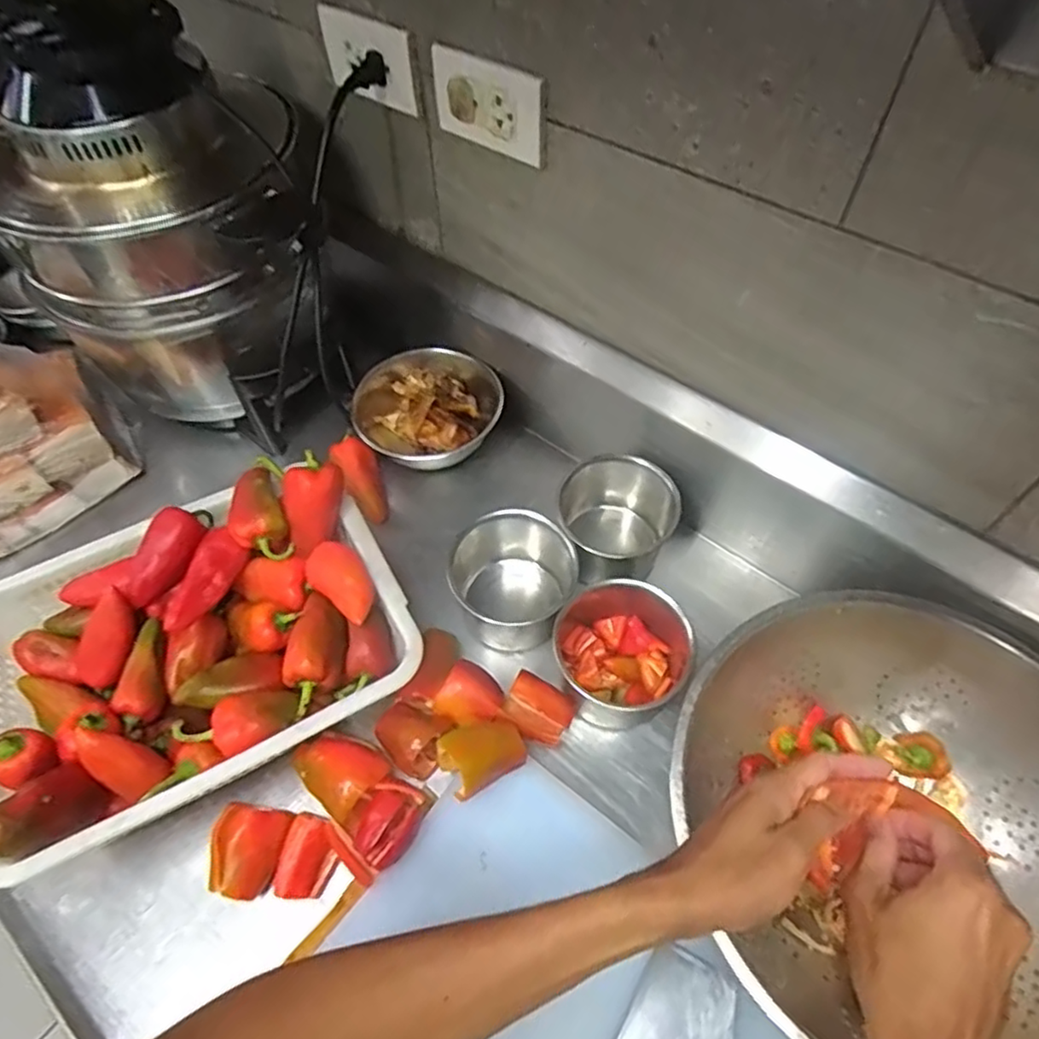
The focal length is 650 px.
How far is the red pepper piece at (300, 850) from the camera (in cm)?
53.5
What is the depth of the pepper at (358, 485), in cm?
74.3
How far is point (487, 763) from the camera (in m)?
0.527
